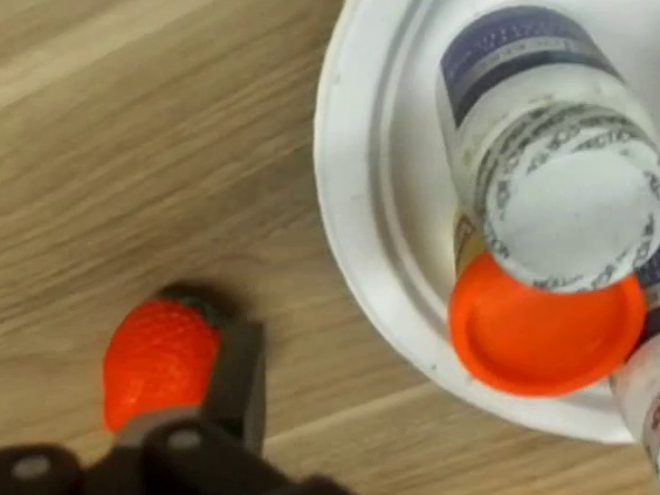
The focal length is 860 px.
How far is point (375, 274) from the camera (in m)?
0.260
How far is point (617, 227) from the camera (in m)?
0.176
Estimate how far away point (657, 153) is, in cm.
17.0
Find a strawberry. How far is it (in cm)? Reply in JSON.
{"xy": [162, 349], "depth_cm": 26.2}
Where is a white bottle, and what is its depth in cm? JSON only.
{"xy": [551, 152], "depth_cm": 16.9}
